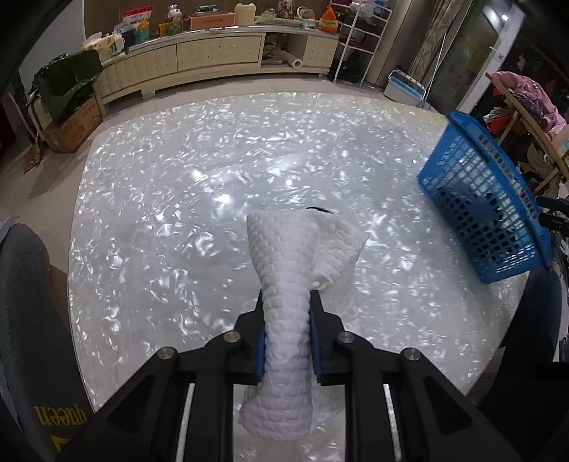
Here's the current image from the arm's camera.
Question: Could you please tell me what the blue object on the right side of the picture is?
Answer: It is a blue basket with perforated sides.

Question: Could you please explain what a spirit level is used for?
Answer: A spirit level is used to check whether a surface is perfectly horizontal or vertical.

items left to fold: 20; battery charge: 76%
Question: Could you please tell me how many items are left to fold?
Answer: There are 20 items left to fold.

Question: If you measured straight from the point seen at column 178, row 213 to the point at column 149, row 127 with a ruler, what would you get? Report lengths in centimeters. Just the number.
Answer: 18.6

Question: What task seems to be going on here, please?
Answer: Handling a white towel.

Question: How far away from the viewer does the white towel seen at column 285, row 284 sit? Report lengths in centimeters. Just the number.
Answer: 9.9

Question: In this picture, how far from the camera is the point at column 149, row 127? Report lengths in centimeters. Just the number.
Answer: 25.7

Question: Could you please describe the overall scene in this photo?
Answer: A white textured towel hangs between the dark jaws of a gripper above a floor or surface covered with a shiny, patterned sheet. A blue basket stands on the right, and a low, light-coloured cabinet with various items on it is along the back. Dark, rounded shapes are visible at the left and right edges.

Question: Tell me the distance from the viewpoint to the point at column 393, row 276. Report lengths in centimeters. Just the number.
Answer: 21.6

